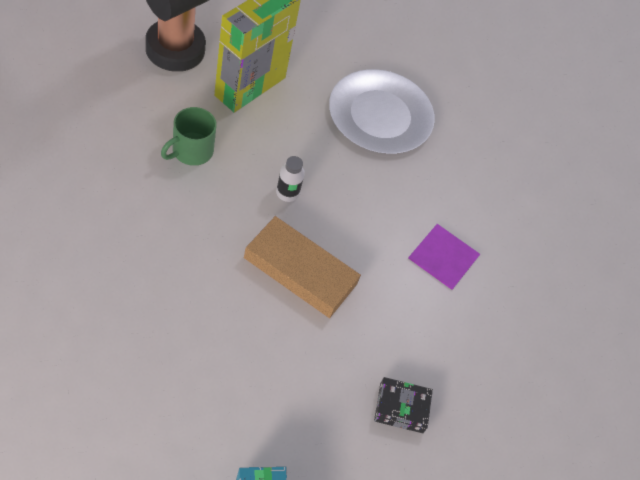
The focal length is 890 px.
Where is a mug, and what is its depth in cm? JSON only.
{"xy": [192, 128], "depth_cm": 168.0}
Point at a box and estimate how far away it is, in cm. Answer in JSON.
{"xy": [403, 405], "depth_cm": 144.3}
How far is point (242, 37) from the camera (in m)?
1.567
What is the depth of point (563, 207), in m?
1.749
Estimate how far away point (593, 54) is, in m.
1.993
